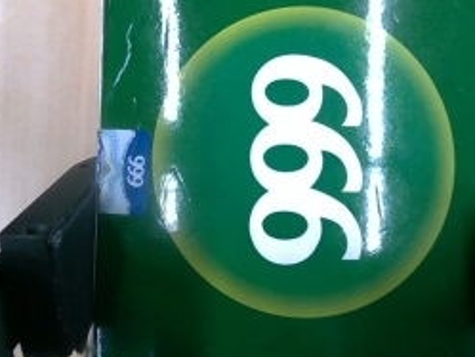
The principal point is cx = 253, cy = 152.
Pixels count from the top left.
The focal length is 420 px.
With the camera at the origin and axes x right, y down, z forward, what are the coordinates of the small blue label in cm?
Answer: [-2.3, -0.1, 7.7]
